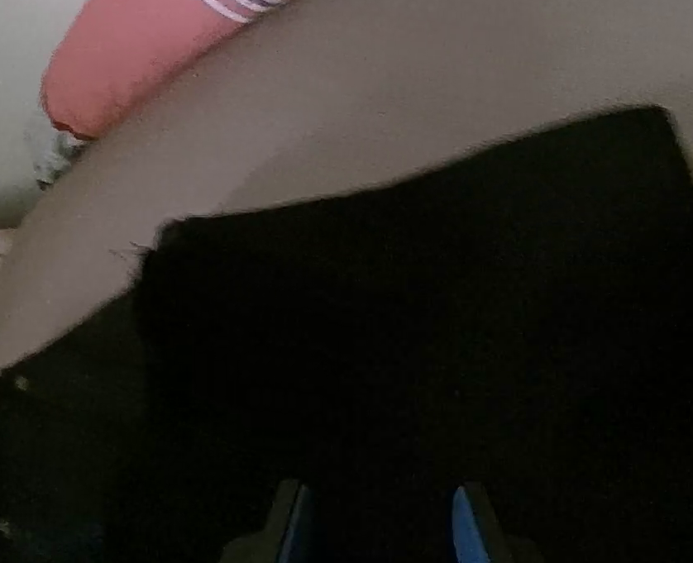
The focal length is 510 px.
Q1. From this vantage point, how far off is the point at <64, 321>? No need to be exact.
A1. 16 in

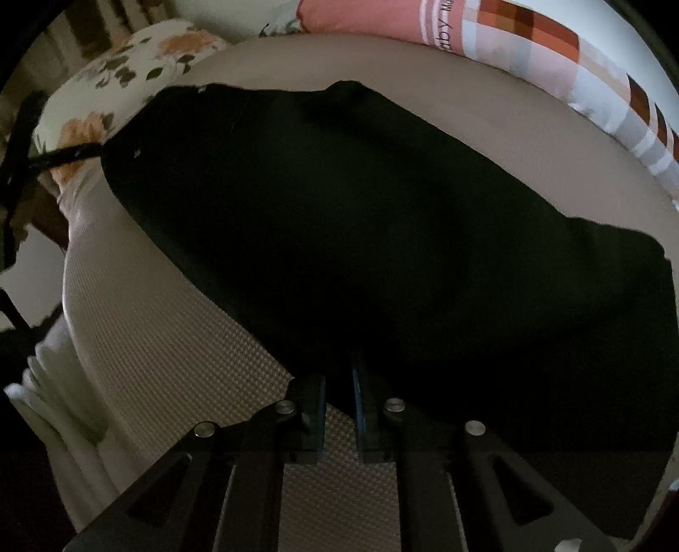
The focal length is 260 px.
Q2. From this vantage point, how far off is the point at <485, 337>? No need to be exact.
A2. 5 in

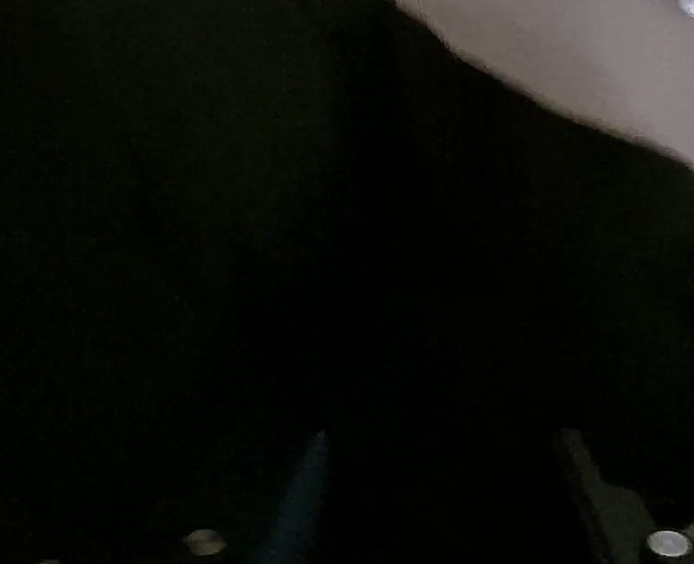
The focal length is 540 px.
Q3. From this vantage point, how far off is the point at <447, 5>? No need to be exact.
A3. 11 in

